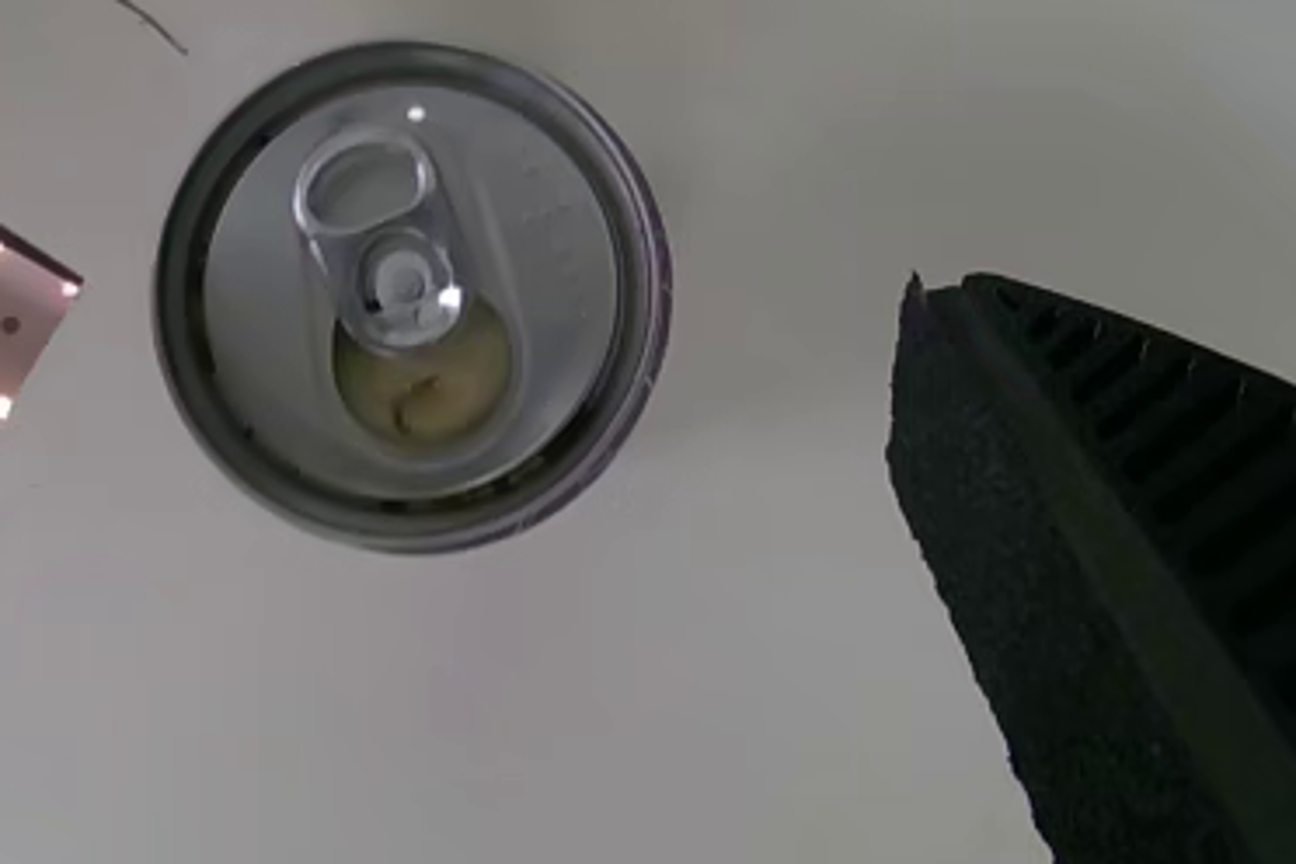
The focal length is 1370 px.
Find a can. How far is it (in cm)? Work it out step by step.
Location: (409, 283)
Edges: (168, 216), (654, 378)
Size in the image = √((654 − 168)² + (378 − 216)²) = 512 px
Real size ≈ 10.9 cm
Distance from the camera = focal length × real size ÷ size in the image = 1370 × 10.9 ÷ 512 = 29.2 cm
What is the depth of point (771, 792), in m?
0.279
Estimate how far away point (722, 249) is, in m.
0.293
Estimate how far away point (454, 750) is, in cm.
28.2
